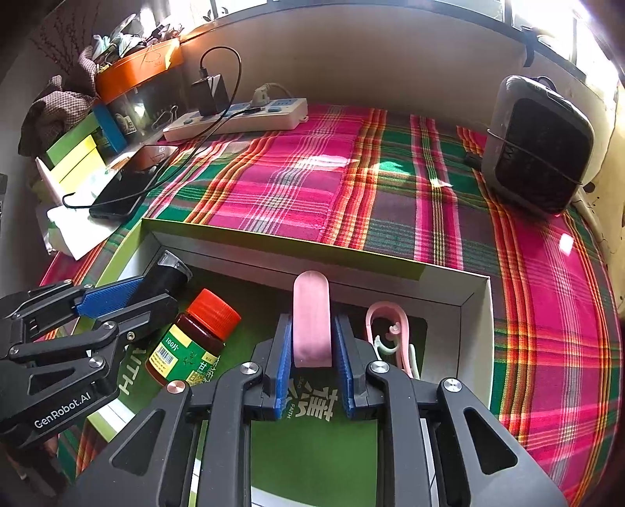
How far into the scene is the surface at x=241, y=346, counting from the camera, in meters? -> 0.129 m.
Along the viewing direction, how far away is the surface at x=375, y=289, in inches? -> 5.2 in.
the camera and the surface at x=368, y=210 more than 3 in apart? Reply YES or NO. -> YES.
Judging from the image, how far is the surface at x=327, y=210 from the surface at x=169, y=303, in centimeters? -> 13.3 cm.
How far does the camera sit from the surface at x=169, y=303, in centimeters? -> 12.3 cm.
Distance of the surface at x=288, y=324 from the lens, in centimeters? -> 10.8 cm.
